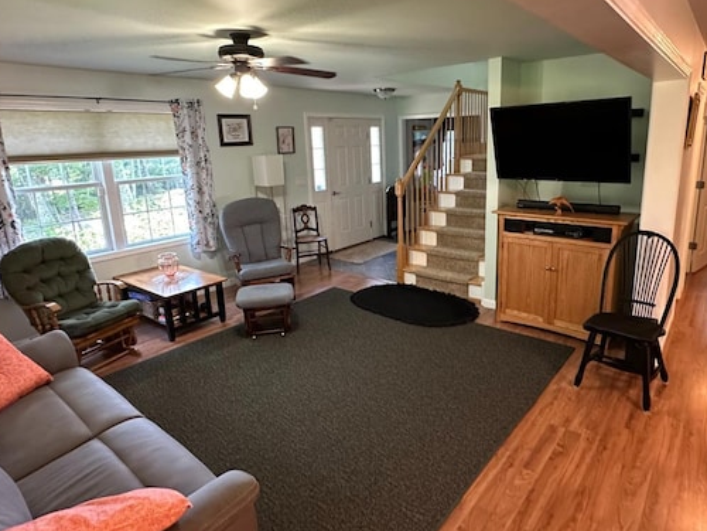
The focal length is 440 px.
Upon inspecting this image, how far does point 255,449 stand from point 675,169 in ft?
10.4

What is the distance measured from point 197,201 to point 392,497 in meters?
3.73

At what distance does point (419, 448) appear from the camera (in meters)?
2.40

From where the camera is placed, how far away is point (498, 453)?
7.62 feet

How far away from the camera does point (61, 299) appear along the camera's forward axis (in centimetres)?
364

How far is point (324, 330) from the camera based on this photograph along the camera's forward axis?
3931mm

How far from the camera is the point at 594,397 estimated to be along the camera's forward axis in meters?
2.73

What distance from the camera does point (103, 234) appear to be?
14.6 ft

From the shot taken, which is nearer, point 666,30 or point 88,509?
point 88,509

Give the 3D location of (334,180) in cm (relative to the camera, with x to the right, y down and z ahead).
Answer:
(-27, -126, 643)

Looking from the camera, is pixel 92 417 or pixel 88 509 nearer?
pixel 88 509

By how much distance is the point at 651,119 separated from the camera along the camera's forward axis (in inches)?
111

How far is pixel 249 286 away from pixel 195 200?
1316 millimetres

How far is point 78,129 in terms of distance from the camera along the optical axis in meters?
4.05

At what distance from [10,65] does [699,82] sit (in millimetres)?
5466

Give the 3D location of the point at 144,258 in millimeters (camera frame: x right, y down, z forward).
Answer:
(-2129, -86, 4674)

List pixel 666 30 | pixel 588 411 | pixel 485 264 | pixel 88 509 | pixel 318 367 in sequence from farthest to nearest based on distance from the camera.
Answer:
pixel 485 264, pixel 318 367, pixel 588 411, pixel 666 30, pixel 88 509

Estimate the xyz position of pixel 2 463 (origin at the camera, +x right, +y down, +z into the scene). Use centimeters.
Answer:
(-141, 79, 194)

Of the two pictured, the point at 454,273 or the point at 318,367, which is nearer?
the point at 318,367

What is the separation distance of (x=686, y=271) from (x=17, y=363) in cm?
595

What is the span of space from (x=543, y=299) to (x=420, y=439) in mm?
1798

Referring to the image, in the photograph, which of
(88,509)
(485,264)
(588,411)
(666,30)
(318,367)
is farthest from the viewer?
(485,264)

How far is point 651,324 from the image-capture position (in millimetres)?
2612
